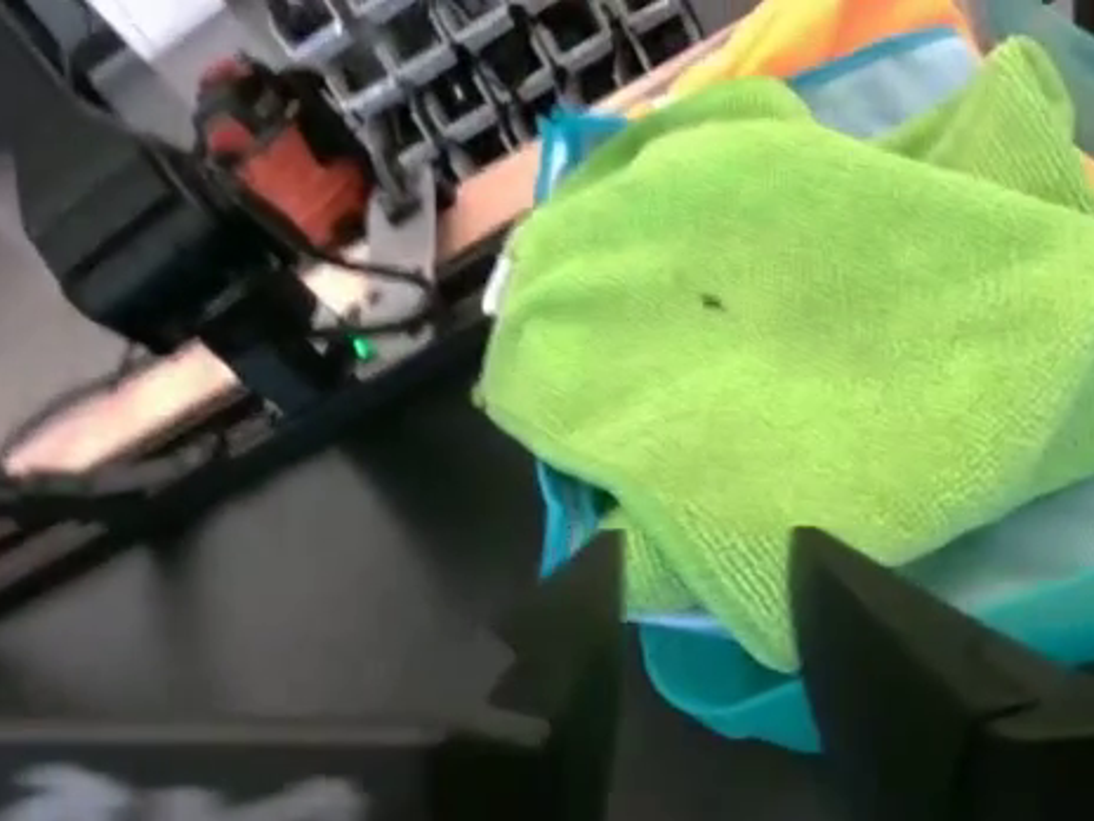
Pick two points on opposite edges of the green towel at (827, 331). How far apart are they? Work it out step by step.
Actual size ~ 15.5 cm
Endpoints: (573, 474), (1088, 186)
Size in pixels = sqrt((1088 - 573)**2 + (474 - 186)**2) = 590 px
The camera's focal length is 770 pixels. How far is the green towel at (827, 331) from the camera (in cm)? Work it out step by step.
Distance = focal length * actual size / size in pixels = 770 * 15.5 / 590 = 20.2 cm
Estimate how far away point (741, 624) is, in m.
0.152
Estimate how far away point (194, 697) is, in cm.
35.0
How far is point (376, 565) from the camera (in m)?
0.346
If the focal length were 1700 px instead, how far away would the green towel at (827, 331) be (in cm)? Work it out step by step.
Distance = focal length * actual size / size in pixels = 1700 * 15.5 / 590 = 44.7 cm
